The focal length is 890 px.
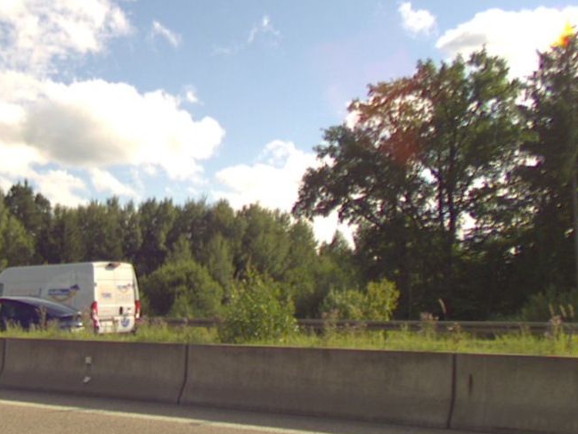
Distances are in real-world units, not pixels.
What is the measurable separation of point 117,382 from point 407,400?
4.11m

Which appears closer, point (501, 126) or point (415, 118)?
point (501, 126)

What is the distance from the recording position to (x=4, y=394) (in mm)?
12955

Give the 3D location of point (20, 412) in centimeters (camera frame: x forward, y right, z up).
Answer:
(1081, -337, -241)

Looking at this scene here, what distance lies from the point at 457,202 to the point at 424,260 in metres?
5.21

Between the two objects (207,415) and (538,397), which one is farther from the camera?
(207,415)

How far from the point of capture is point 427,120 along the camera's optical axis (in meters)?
81.0

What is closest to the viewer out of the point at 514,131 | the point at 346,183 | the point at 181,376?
the point at 181,376

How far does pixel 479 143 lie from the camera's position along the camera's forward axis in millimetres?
69844

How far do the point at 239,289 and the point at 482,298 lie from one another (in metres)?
59.9

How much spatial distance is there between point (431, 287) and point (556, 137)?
13.2 meters

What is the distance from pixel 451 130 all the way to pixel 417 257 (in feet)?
33.6

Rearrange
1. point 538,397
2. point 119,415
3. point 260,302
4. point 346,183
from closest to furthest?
point 538,397
point 119,415
point 260,302
point 346,183

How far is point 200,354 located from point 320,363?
168 centimetres

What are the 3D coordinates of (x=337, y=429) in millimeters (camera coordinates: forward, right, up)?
(9988, 496, -2259)

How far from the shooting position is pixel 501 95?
72.8 metres

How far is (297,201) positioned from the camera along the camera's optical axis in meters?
75.1

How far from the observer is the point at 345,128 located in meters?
78.2

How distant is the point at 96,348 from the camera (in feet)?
41.6

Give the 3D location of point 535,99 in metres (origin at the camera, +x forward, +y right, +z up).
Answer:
(70.71, 16.83, 7.95)

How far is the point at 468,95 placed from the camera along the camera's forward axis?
73.2 meters

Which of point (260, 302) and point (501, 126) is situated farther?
point (501, 126)

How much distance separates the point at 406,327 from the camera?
11.3 m
